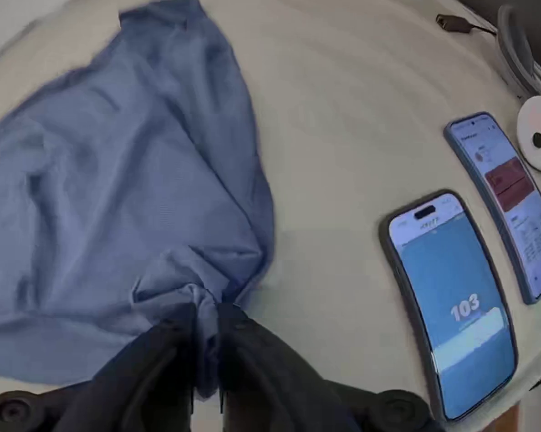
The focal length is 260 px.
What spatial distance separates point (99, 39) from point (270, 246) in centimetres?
49.4

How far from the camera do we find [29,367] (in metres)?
0.13

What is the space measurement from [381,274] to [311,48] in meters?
0.23

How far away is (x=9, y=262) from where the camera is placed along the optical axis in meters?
0.17

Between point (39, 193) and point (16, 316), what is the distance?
0.441 feet

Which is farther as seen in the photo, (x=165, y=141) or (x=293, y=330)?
(x=165, y=141)

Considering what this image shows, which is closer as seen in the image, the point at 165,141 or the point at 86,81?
the point at 165,141

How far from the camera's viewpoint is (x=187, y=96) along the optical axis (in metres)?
0.22

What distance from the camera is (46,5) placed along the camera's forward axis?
0.59m

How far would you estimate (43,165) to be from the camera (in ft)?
0.70

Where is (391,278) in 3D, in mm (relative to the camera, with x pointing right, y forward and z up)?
(81, 159, -40)

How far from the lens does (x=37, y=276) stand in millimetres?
162

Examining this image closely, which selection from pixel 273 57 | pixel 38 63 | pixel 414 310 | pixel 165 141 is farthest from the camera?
pixel 38 63

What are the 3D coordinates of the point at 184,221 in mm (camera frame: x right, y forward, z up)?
(-59, 172, -4)

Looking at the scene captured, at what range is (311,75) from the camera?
0.22 meters

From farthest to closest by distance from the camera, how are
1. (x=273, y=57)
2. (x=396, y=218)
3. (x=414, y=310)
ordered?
1. (x=273, y=57)
2. (x=396, y=218)
3. (x=414, y=310)

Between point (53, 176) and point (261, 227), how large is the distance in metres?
0.22

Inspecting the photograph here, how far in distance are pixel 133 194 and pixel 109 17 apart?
0.52 m

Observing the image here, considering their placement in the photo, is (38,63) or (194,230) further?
(38,63)

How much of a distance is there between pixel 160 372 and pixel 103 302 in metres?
0.13

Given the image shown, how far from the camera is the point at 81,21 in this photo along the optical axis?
42.5 centimetres

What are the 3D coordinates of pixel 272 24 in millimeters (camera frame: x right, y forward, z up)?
(17, 267, 236)

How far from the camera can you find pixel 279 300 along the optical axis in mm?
159
